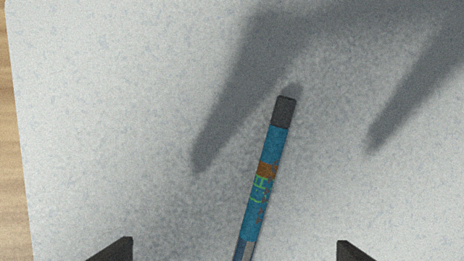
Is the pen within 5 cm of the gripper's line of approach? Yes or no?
yes
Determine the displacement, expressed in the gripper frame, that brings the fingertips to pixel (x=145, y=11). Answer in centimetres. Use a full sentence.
To land the fingertips on pixel (x=145, y=11), translate the gripper 4.1 cm to the left, 10.3 cm up and 2.2 cm forward.
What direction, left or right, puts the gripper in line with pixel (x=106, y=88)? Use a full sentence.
Compared with the jaws, pixel (x=106, y=88) is off to the left.
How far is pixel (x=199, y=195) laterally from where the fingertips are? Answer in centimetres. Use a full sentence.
With respect to the gripper tips, the lateral displacement of pixel (x=199, y=195) is 1.8 cm to the left.
